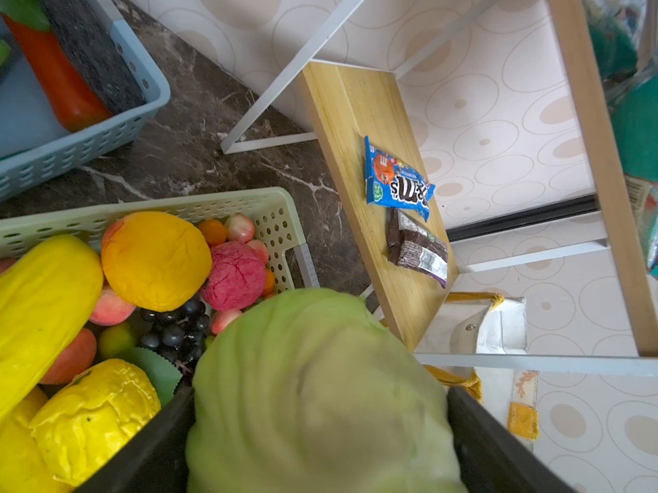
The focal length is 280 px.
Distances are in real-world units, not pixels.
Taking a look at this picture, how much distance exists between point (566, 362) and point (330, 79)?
0.297 m

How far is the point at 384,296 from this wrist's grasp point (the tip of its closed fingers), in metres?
0.192

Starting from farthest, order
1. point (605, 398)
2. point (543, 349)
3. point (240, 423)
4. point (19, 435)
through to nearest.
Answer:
point (543, 349)
point (605, 398)
point (19, 435)
point (240, 423)

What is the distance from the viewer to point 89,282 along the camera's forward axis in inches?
6.95

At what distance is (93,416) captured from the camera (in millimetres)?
164

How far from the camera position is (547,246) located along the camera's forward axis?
0.705m

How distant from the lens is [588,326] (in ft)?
2.024

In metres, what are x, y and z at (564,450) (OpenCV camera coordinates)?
(0.488, 0.398, 0.590)

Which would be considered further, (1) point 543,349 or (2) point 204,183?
(1) point 543,349

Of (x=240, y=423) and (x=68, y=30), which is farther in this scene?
(x=68, y=30)

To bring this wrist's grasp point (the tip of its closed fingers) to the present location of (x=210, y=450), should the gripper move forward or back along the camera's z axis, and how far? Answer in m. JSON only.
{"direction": "back", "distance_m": 0.024}

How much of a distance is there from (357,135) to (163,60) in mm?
249

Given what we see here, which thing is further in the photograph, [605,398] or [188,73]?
[605,398]

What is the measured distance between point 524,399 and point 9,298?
0.565 metres

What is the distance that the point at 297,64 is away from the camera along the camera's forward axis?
244 millimetres

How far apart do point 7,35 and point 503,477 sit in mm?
407

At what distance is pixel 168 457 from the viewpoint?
0.236 ft

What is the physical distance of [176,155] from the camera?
1.027 ft

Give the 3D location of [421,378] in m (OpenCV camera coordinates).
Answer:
(0.027, 0.036, 0.081)

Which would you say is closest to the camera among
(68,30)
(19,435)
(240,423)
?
(240,423)

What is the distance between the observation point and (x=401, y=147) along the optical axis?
0.362 meters

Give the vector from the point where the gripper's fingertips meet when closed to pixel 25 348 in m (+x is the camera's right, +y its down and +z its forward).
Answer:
(-0.165, 0.002, 0.053)

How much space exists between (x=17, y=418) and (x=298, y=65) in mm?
312

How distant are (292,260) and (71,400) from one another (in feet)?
0.728

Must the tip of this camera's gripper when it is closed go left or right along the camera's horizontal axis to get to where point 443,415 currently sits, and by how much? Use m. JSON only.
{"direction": "right", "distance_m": 0.037}

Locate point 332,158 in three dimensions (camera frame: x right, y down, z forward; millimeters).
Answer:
(3, -77, 260)

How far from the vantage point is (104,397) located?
0.560 ft
